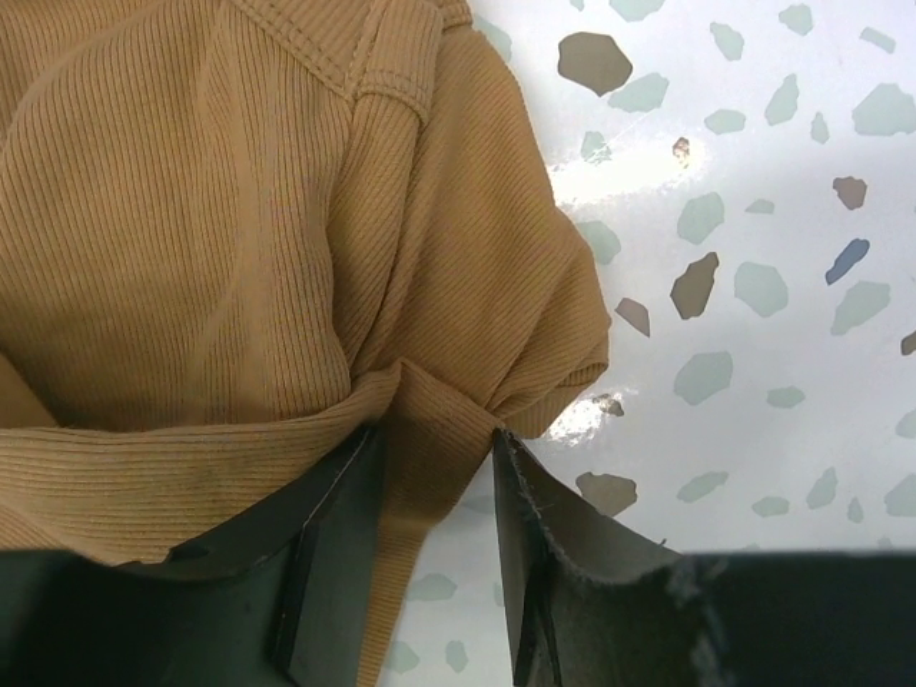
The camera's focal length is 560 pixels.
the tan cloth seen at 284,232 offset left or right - Left: 3cm.
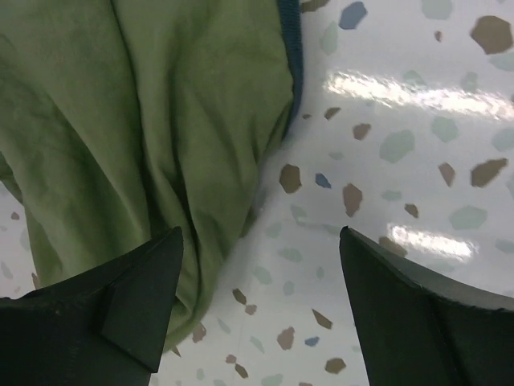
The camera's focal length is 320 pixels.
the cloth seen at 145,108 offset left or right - Left: 6cm.
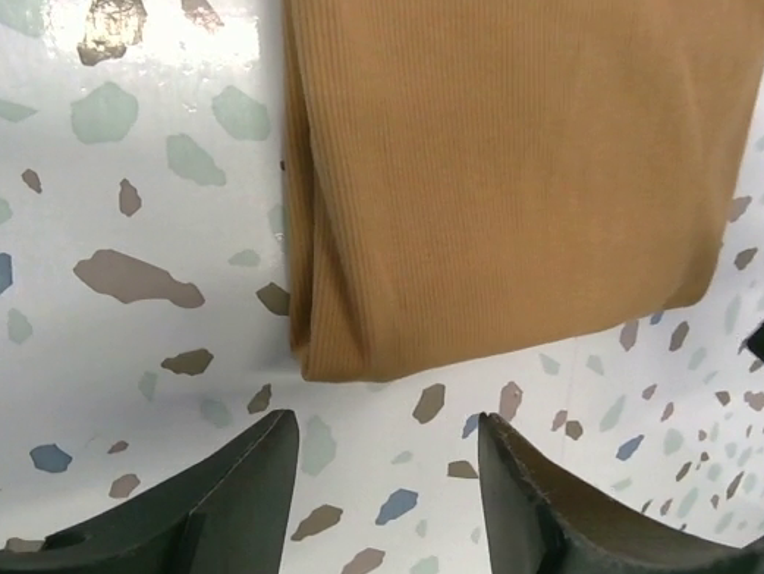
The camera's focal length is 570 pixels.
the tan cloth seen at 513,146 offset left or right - Right: 4cm.
